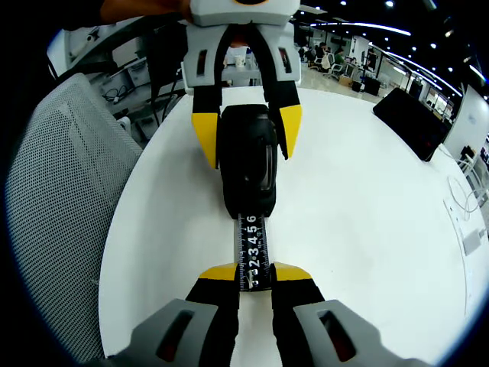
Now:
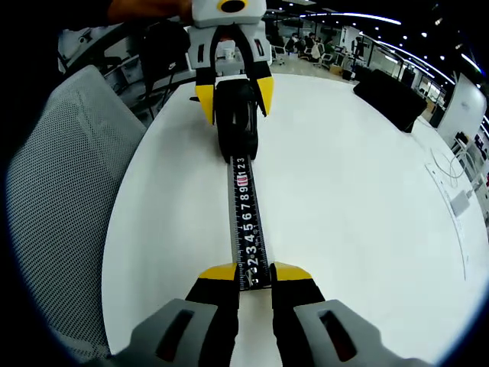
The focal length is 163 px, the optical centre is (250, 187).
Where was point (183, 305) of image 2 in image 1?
on the gripper
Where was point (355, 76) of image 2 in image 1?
[365, 88]
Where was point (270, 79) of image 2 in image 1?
[297, 109]
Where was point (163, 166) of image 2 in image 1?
[159, 208]
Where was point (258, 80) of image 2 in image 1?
[281, 110]
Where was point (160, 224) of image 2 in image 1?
[156, 286]
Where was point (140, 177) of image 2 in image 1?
[132, 218]
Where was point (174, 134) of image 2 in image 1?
[173, 162]
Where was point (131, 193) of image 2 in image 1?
[122, 238]
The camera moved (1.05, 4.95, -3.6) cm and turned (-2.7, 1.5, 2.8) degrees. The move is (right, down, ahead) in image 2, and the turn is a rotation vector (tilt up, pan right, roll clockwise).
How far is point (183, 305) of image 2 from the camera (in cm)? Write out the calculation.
Same point in image 1: it moves with the camera, so can't triangulate
Estimated depth ≈ 5.1 cm
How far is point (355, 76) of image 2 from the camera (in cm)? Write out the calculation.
Same point in image 1: (365, 88)
Lens distortion: too large to triangulate
Estimated depth ≈ 289.4 cm
